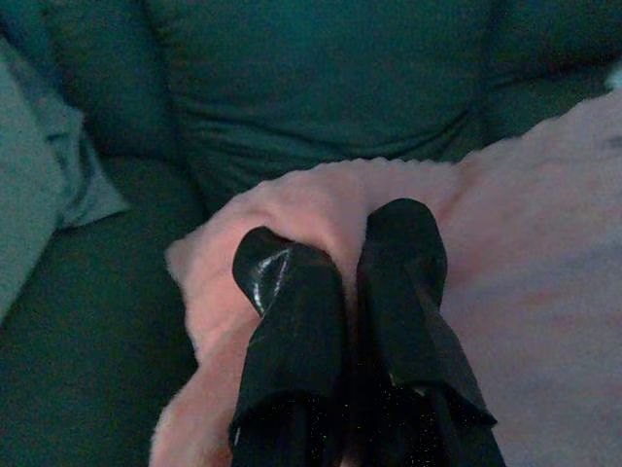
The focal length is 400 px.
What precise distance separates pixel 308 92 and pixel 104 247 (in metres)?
0.318

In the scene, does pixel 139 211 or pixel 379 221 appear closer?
pixel 379 221

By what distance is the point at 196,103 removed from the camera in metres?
0.545

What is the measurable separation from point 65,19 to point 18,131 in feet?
0.713

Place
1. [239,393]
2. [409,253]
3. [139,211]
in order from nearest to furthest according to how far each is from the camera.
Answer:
1. [239,393]
2. [409,253]
3. [139,211]

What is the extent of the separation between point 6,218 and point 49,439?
19.5 centimetres

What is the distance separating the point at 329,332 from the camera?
6.2 centimetres

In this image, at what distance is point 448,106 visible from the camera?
0.587 metres

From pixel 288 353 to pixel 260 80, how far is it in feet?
1.684

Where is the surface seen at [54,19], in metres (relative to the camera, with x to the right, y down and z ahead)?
(-0.336, -0.277, 0.505)

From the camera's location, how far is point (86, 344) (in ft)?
1.065

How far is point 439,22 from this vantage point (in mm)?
522

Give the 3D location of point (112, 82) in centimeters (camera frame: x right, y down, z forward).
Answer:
(-27.9, -20.9, 54.0)

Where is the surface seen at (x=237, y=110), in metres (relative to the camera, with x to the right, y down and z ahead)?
(-0.105, -0.169, 0.538)

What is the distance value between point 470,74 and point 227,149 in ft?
1.222

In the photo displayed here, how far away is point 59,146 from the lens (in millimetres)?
454

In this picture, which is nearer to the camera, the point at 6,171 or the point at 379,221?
the point at 379,221

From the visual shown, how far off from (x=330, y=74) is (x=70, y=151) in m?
0.334

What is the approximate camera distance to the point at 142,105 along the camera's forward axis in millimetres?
559

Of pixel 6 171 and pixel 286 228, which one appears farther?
pixel 6 171

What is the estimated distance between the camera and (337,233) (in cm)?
8.9

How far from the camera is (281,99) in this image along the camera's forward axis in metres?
0.532

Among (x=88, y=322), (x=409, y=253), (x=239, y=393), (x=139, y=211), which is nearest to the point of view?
(x=239, y=393)
